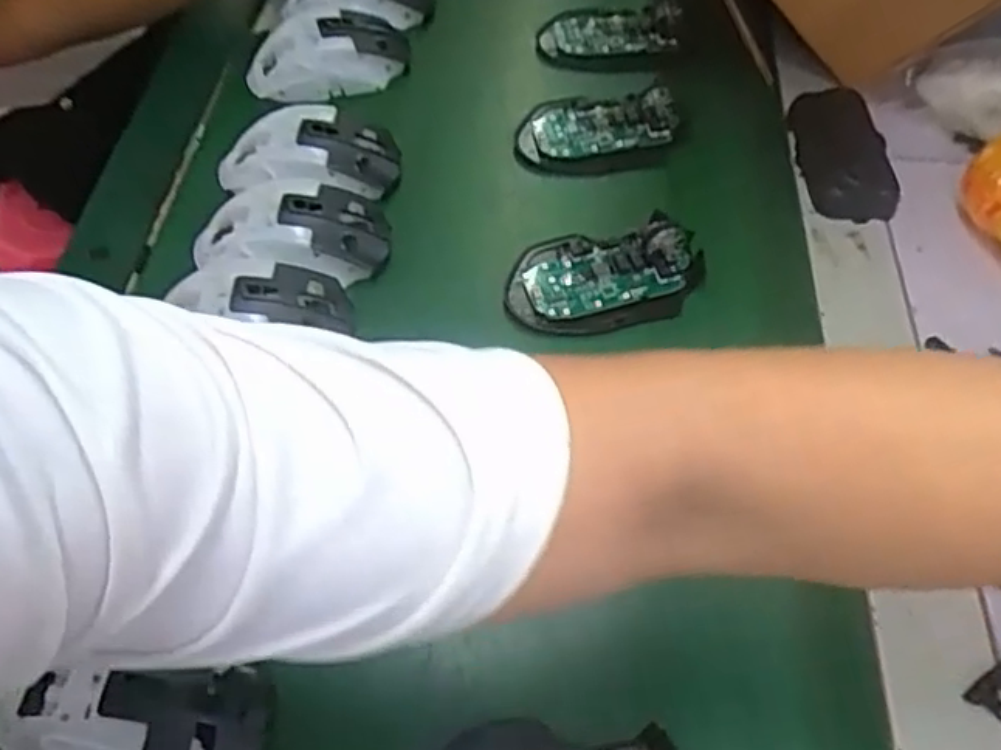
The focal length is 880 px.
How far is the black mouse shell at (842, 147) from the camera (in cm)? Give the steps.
Opposite edges: (820, 90), (863, 223)
Real size ≈ 9.1 cm
Apparent size = sqrt((863 - 820)^2 + (223 - 90)^2) = 140 px
Distance from the camera = focal length * real size / apparent size = 880 * 9.1 / 140 = 57.2 cm
